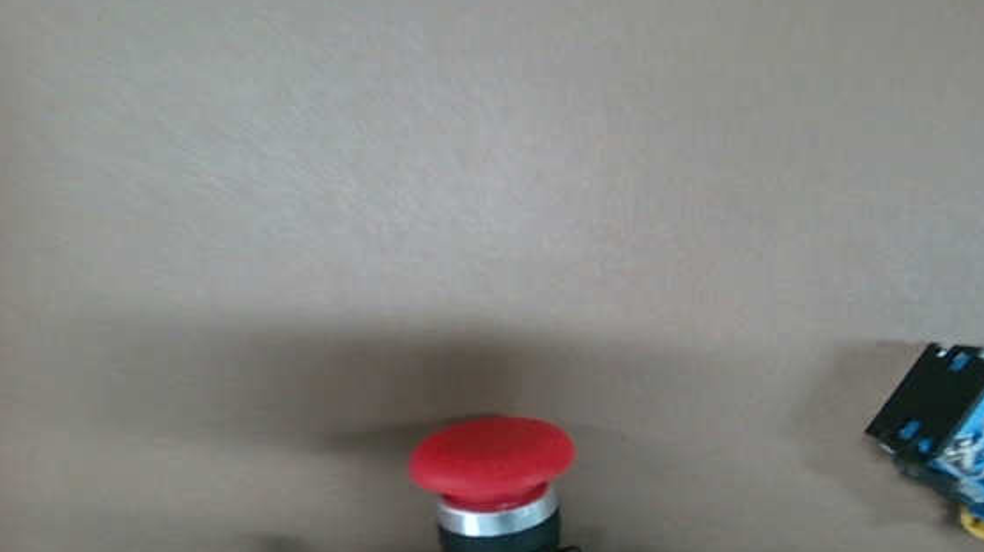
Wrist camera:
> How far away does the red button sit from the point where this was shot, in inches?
6.3
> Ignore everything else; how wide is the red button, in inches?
0.9
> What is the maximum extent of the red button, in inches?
1.5
